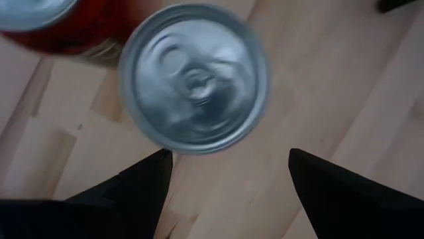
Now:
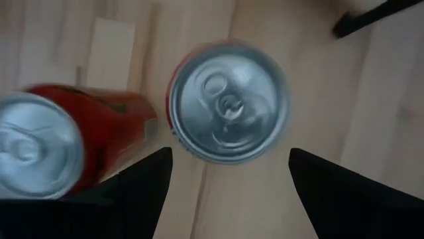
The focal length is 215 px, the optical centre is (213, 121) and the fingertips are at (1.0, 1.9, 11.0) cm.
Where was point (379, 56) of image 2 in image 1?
[416, 43]
